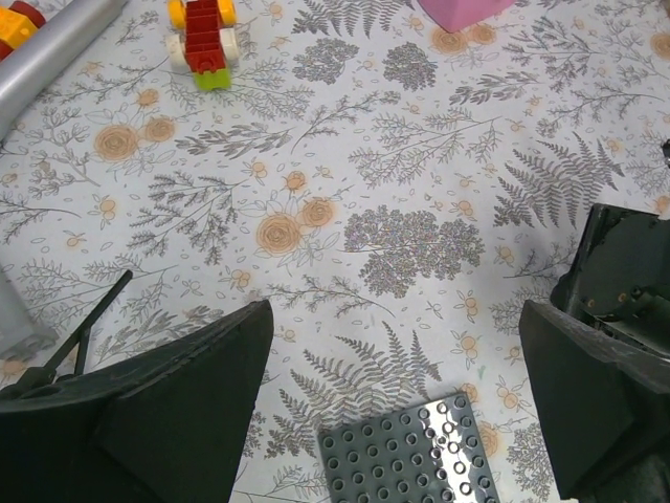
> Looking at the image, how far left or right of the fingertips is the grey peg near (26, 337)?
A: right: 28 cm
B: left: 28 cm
B
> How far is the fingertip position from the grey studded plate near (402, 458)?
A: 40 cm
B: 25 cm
B
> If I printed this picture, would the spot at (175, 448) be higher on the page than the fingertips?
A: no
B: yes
A
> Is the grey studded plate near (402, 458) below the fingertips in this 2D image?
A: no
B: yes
B
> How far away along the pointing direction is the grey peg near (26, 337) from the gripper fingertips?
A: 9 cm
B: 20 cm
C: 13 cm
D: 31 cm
A
